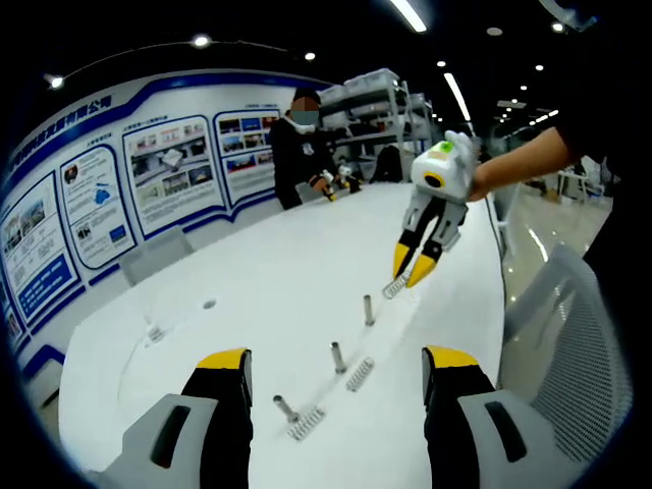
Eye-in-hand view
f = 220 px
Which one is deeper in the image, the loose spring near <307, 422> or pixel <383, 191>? Pixel <383, 191>.
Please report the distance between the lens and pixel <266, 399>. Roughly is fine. About 24 cm.
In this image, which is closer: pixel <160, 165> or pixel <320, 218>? Pixel <320, 218>.
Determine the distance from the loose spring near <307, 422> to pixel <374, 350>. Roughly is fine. About 15 cm.
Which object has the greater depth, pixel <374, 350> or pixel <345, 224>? Pixel <345, 224>.
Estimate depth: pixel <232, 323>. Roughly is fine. About 40 cm.
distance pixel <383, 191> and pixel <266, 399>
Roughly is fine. About 141 cm.
